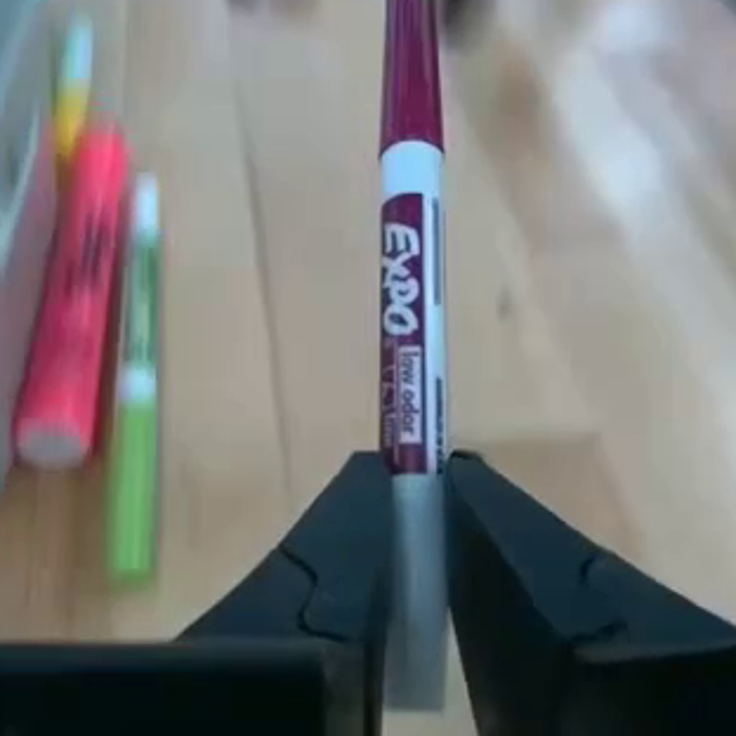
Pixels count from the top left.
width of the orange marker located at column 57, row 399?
1.9 centimeters.

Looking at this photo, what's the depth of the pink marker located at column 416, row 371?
10.2 centimeters.

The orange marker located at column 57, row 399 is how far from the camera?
18.9 centimeters.

